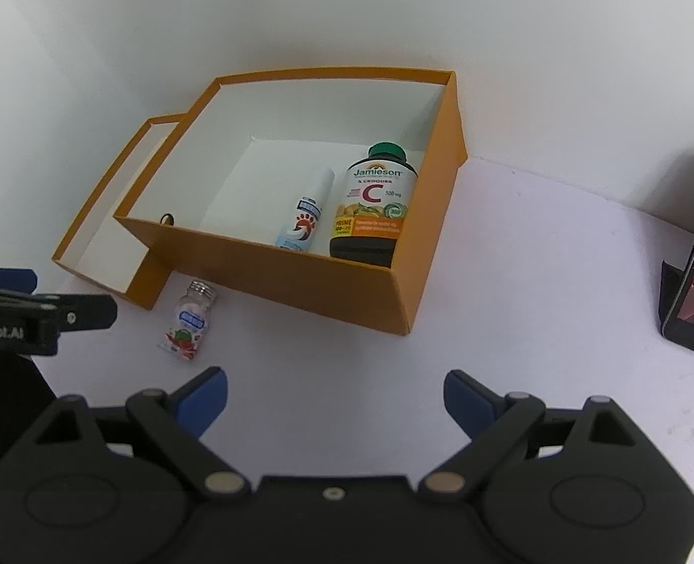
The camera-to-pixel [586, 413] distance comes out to 0.073m.
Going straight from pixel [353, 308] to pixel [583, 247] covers 0.242m.
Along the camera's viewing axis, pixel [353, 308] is 0.309m out.
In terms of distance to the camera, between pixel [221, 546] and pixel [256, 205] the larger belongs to pixel [256, 205].
